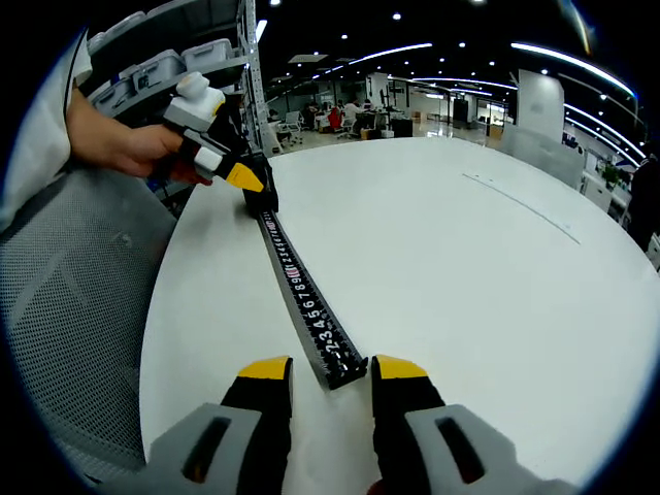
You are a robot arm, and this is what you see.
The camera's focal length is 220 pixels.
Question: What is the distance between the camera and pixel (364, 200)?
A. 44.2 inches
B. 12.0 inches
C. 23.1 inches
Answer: B.

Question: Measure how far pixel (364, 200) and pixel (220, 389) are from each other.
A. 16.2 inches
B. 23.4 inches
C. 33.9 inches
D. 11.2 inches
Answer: D.

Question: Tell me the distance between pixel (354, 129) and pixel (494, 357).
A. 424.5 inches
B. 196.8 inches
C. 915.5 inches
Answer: B.

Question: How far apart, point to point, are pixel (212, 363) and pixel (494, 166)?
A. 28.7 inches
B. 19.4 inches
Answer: A.

